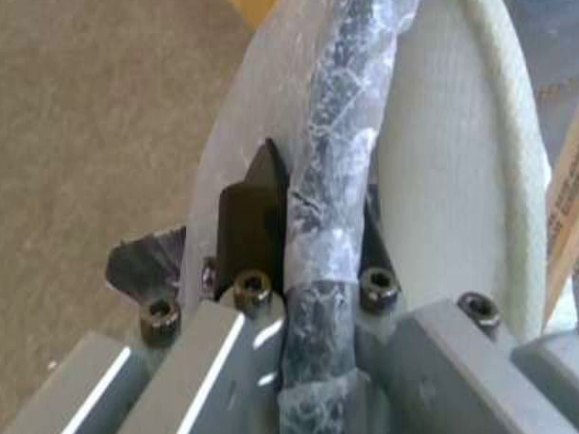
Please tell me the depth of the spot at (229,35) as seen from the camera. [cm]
57.6 cm.
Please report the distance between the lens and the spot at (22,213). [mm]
429 mm.
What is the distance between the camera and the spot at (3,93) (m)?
0.480 m.
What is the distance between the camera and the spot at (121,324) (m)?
0.397 m.
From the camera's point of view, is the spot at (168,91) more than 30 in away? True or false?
False.
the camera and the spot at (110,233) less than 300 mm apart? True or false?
False.
